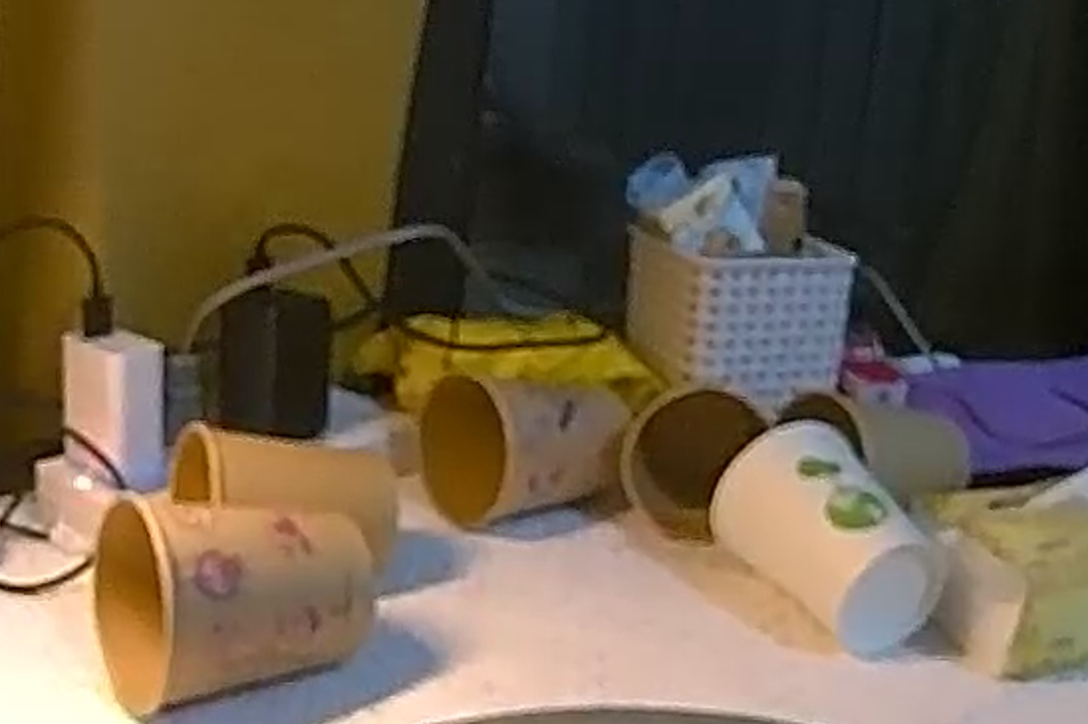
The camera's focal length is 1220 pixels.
**Question:** Loading items starting from the right side of the image, is the brown cup located at (209,596) loaded after or before the white cup located at (805,516)?
**Answer:** After.

**Question:** If you traced a finger across the picture starting from its right side, would it hit the white cup located at (805,516) after the brown cup located at (209,596)?
**Answer:** No.

**Question:** Which side of the image centre is crowded by the white basket located at (715,318), right or left?
**Answer:** Right.

